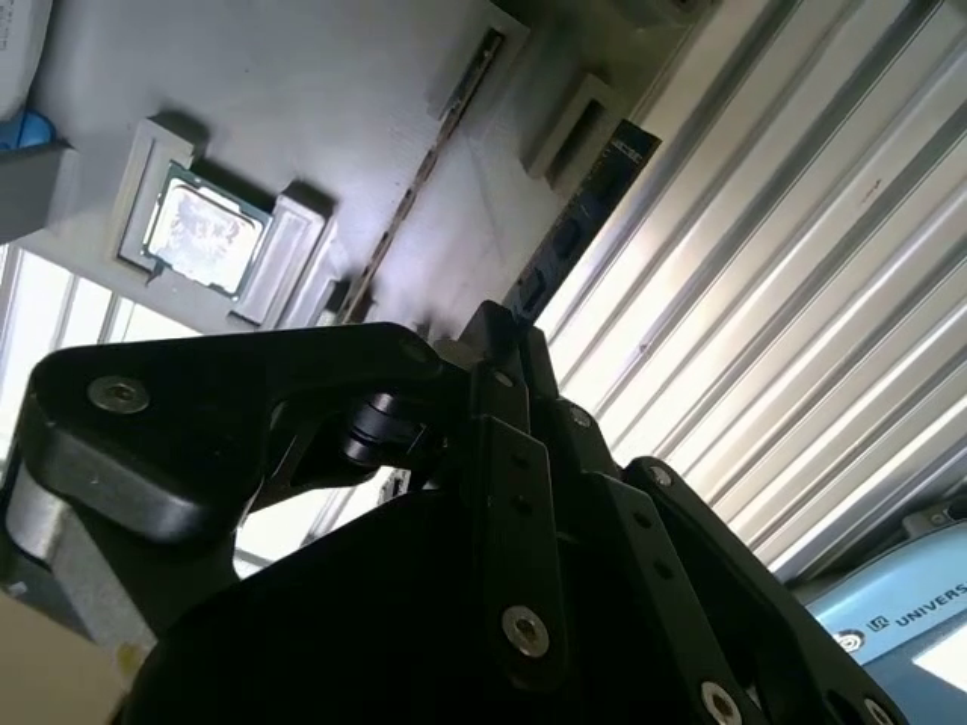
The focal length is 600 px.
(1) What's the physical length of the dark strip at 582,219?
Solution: It measures roughly 0.051 metres.
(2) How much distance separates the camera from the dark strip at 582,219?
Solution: It's roughly 0.141 metres from the lens.
